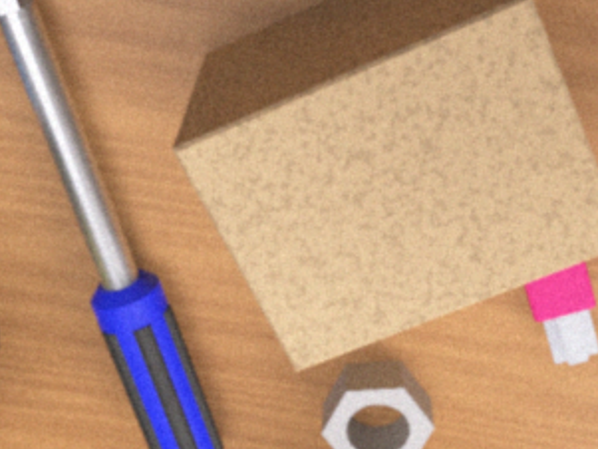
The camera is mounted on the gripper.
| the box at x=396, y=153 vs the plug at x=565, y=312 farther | The plug |
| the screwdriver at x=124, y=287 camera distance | 28.2 centimetres |
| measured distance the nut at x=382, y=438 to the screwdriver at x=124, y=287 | 8.3 centimetres |
